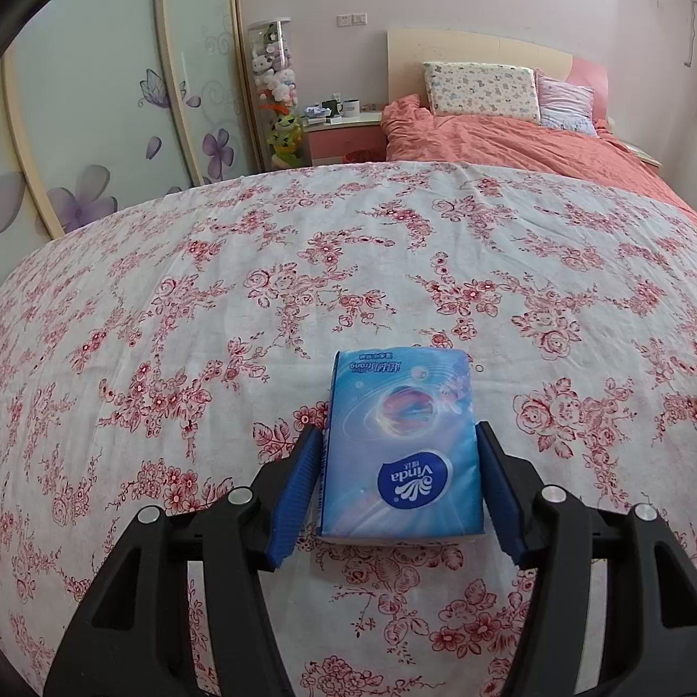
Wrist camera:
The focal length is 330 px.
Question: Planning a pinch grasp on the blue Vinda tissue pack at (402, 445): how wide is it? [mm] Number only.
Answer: 50

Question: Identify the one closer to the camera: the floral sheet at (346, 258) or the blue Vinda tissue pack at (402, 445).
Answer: blue Vinda tissue pack

